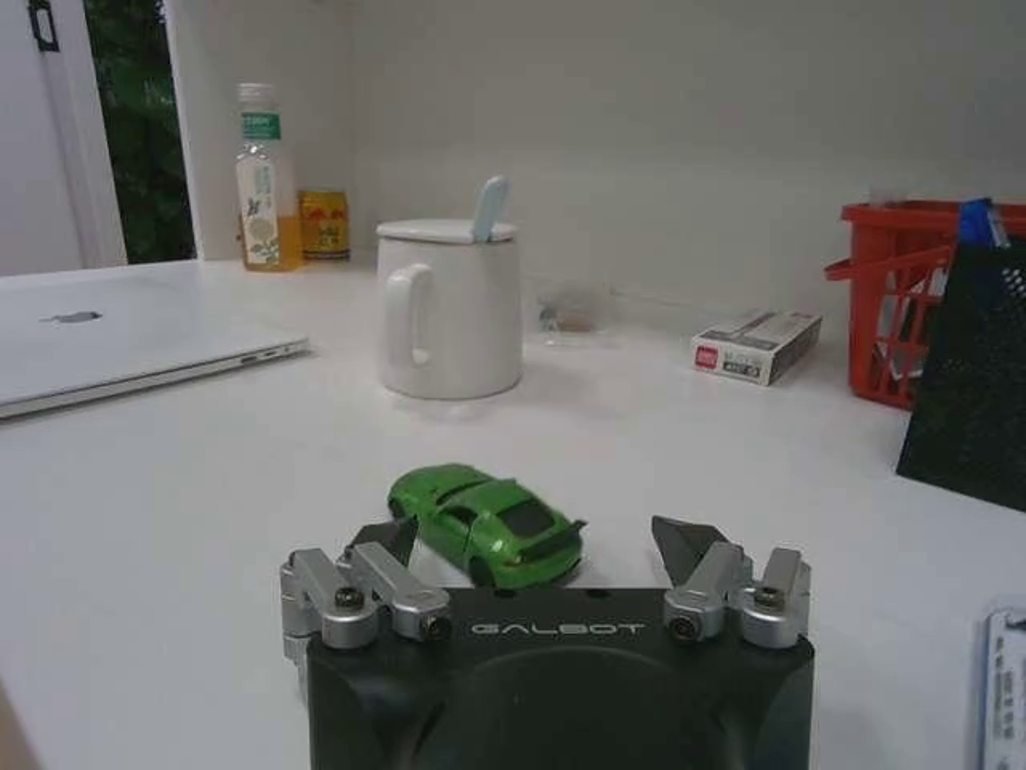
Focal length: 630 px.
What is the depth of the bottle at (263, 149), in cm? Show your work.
Real span ≈ 20.1 cm
Edges: (257, 84), (274, 269)
Span in pixels = √((274 − 257)² + (269 − 84)²) = 186 px
Distance = focal length × real span / span in pixels = 630 × 20.1 / 186 = 68.1 cm
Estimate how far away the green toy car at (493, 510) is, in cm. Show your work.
Real span ≈ 3.5 cm
Edges: (459, 566), (512, 480)
Span in pixels = √((512 − 459)² + (566 − 480)²) = 101 px
Distance = focal length × real span / span in pixels = 630 × 3.5 / 101 = 21.8 cm
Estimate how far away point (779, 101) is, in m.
0.528
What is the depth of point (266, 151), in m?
0.701
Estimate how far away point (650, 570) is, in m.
0.224
